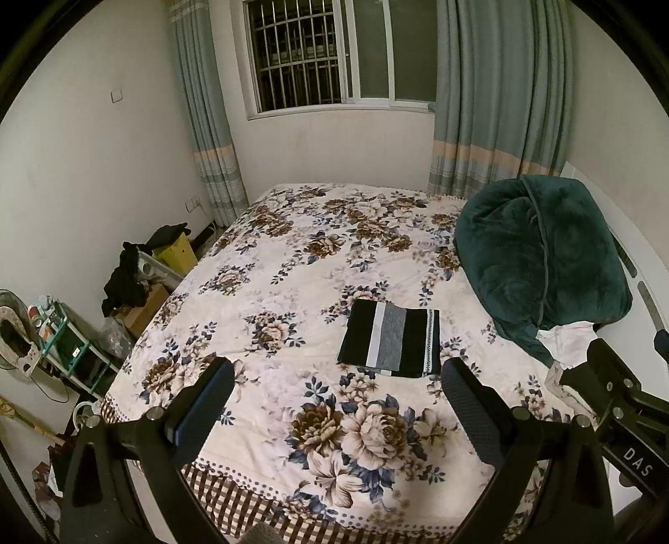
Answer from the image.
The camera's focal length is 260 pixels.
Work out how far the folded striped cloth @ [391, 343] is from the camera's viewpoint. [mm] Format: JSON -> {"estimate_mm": 701}
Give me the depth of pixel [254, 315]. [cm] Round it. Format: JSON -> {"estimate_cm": 86}
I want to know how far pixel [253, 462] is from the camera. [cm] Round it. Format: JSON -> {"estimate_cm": 51}
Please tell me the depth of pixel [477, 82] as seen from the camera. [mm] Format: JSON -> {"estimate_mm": 971}
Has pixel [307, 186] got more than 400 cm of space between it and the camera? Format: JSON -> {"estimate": false}
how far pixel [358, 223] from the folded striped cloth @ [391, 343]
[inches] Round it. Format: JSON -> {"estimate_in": 27}
